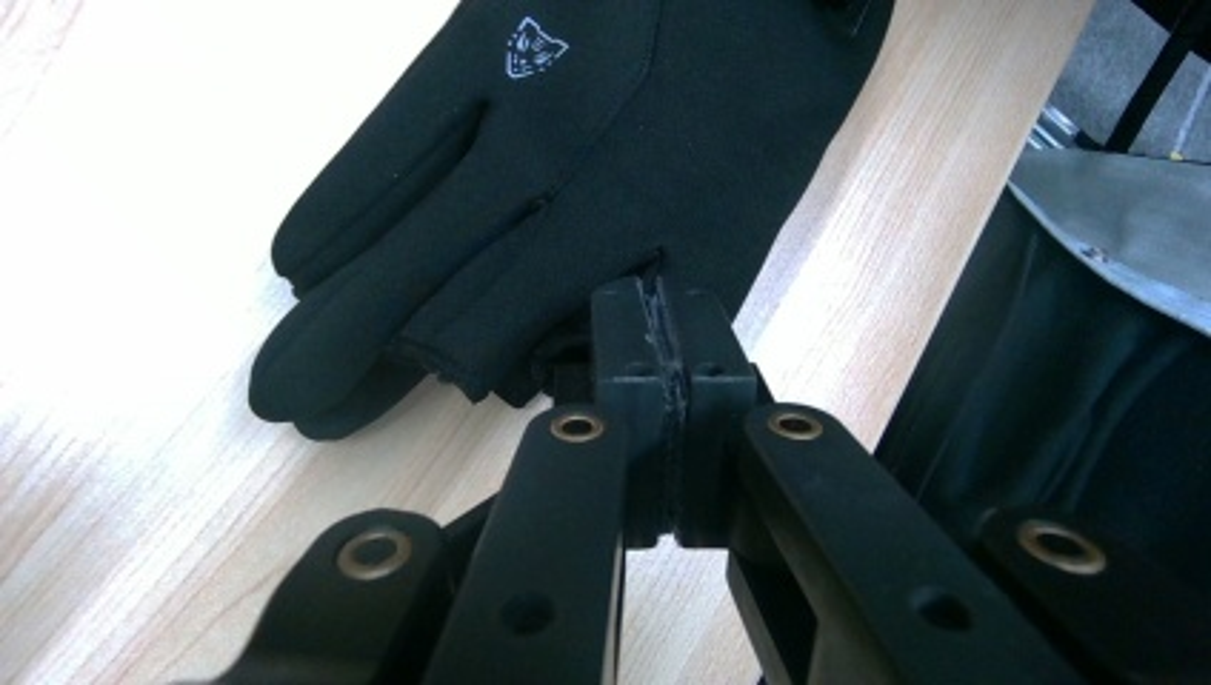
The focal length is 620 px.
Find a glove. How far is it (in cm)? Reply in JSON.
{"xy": [589, 144], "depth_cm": 16.4}
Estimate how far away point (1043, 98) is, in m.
0.235
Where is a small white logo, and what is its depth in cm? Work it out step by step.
Position in the image: (535, 49)
Edges: (509, 39), (546, 65)
Apparent size = sqrt((546 - 509)^2 + (65 - 39)^2) = 45 px
True size ≈ 1.2 cm
Depth = focal length * true size / apparent size = 620 * 1.2 / 45 = 16.5 cm
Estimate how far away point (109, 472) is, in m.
0.146
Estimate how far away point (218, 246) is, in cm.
16.0
